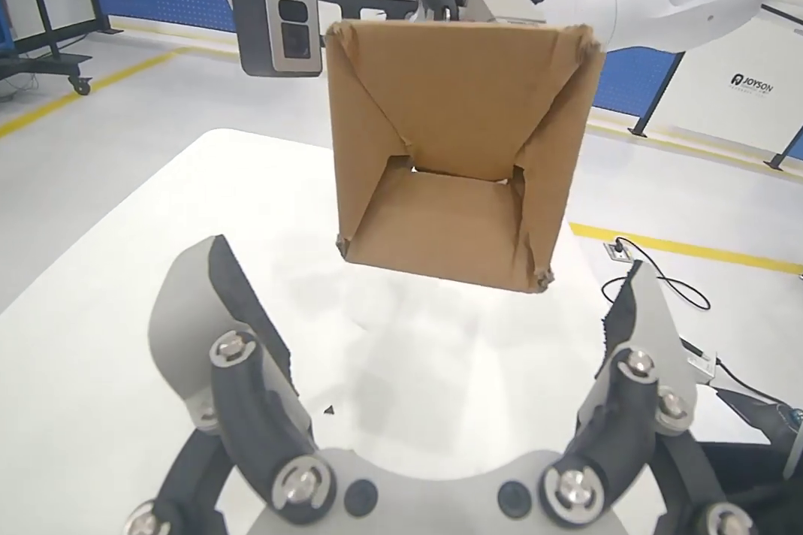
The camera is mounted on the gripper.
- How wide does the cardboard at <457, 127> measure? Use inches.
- Just about 3.0in.
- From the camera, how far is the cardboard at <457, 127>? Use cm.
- It's 11.4cm away.
